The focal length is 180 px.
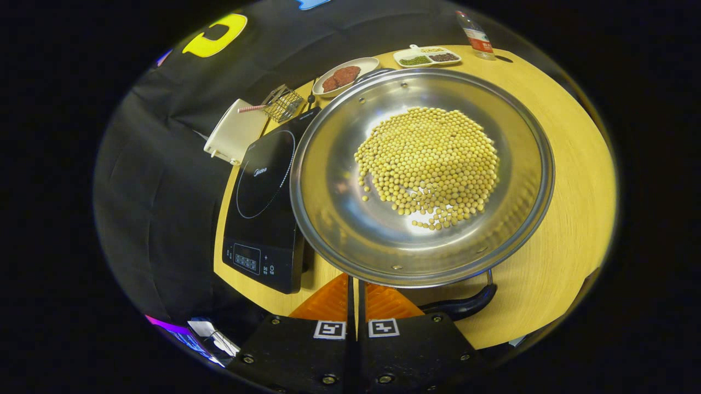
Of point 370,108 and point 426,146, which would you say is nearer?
point 426,146

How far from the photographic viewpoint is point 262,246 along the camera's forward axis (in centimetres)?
25.3

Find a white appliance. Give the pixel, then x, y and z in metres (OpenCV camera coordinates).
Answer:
(233, 134), at (-0.349, -0.223, 0.394)

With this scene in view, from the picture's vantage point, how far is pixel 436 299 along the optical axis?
0.494ft

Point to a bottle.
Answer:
[473, 27]

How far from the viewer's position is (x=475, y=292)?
0.132 meters

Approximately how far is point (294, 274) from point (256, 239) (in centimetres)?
10.9

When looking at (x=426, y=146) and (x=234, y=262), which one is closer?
(x=426, y=146)

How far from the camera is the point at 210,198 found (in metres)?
0.679

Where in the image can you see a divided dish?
(427,56)

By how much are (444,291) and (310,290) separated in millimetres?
198

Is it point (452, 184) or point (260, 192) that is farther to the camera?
point (260, 192)

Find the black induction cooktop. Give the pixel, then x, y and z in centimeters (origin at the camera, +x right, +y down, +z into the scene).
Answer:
(263, 186), at (-16.6, -3.2, 29.8)

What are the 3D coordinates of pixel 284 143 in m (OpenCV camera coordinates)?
(-0.131, -0.128, 0.306)

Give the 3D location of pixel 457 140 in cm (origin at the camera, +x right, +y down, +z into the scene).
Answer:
(12.1, -7.8, 16.4)

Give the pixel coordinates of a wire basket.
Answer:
(282, 103)

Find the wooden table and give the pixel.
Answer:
[564, 219]

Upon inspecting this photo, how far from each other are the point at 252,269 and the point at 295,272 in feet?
0.358

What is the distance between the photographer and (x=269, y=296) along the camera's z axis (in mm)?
283

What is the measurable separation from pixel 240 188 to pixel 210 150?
20.6cm

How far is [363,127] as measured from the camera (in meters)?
0.231

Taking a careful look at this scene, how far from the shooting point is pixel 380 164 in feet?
0.699

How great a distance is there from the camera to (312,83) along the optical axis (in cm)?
48.9
